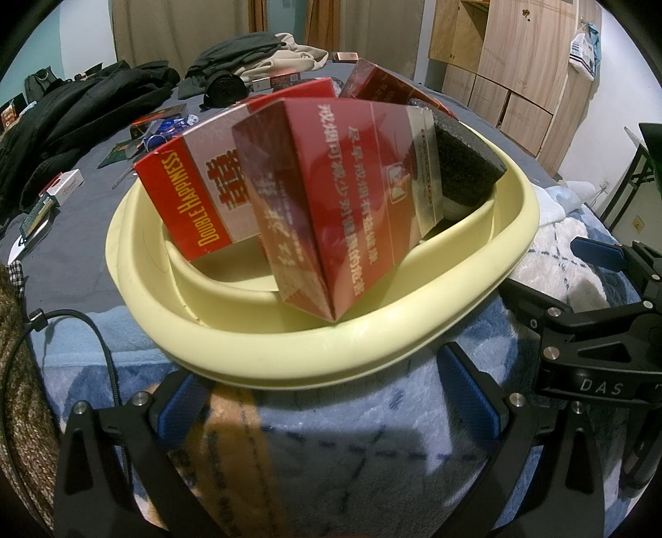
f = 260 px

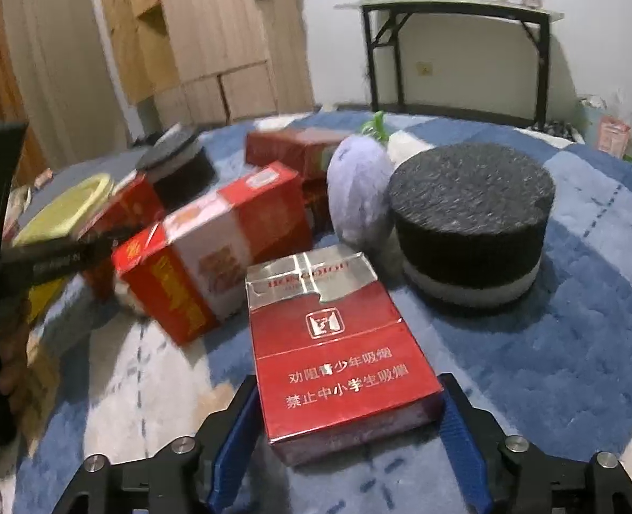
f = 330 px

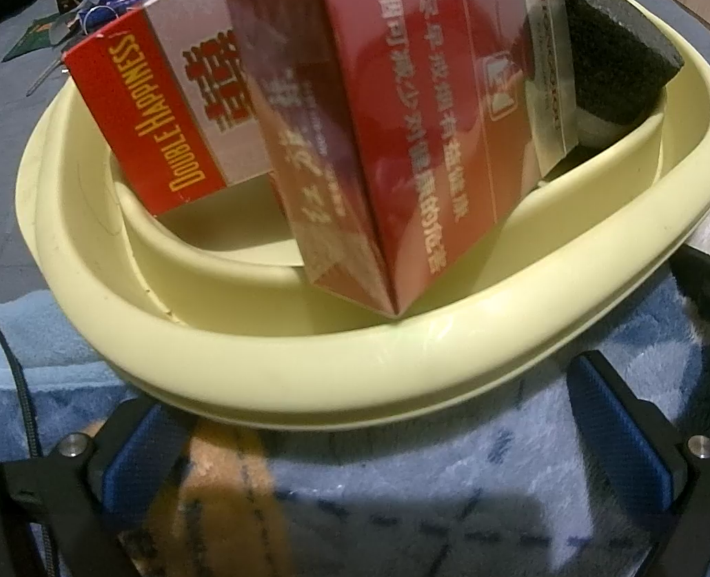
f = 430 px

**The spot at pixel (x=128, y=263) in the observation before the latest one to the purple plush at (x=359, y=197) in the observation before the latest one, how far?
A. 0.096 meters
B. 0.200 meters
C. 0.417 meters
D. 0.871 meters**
A

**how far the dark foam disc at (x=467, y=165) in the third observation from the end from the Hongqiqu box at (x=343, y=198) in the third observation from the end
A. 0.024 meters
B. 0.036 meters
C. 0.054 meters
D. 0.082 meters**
D

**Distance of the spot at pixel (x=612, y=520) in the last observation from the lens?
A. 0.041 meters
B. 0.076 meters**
B

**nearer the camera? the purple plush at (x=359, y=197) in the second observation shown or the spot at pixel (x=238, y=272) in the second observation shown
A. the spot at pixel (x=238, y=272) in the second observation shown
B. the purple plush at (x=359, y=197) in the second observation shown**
B

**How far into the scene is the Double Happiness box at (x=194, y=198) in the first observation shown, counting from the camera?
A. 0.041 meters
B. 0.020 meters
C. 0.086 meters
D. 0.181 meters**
C

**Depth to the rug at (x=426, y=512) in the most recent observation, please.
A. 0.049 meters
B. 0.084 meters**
B

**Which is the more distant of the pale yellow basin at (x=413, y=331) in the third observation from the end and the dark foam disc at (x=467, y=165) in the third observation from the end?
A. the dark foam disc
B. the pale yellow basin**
A

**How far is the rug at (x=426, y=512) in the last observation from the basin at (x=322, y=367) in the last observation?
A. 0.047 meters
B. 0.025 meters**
A

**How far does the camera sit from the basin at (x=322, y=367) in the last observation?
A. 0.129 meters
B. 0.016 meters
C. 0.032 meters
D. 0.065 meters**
D

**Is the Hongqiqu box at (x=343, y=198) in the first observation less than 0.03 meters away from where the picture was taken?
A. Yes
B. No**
B

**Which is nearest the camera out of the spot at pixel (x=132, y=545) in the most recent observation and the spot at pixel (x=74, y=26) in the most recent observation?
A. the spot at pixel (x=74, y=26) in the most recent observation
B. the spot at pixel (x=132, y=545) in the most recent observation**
B

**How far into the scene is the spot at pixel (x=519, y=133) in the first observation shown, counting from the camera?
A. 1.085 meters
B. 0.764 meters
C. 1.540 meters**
A

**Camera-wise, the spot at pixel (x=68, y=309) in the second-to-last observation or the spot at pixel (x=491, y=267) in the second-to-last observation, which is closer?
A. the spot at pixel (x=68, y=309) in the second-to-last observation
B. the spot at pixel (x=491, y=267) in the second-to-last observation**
B

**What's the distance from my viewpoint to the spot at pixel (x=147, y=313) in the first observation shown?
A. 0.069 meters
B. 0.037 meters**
A

